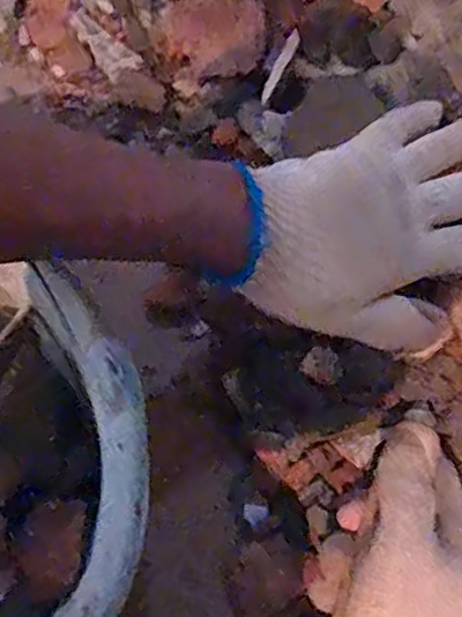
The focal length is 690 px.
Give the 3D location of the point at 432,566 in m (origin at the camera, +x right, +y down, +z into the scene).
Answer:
(0.098, 0.126, 0.326)

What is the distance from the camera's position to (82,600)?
294 millimetres

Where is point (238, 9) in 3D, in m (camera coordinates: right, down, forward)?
(0.005, -0.189, 0.449)

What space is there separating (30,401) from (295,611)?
0.223 metres

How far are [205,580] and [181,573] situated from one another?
1.6 centimetres

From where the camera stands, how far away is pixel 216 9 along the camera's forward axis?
17.44 inches

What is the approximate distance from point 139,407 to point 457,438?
0.217 meters

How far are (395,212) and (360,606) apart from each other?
205mm

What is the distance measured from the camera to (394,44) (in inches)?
18.44

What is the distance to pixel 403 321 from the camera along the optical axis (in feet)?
1.269

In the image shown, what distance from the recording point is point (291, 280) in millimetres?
369

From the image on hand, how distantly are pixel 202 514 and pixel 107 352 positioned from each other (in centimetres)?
17.8

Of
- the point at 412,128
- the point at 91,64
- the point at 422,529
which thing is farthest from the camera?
the point at 91,64

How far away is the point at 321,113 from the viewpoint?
467 millimetres

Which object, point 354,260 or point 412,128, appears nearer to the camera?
point 354,260

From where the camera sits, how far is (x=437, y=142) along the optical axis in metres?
0.401

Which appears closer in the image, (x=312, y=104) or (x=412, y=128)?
(x=412, y=128)

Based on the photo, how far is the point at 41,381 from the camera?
1.141ft

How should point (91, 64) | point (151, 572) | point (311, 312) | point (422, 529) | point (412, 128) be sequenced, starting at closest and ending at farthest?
point (422, 529), point (311, 312), point (412, 128), point (151, 572), point (91, 64)

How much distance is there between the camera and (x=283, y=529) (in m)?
0.437

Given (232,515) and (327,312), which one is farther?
(232,515)

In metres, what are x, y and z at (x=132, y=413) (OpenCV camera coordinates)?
(-0.045, 0.048, 0.316)

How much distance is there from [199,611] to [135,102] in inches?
14.49
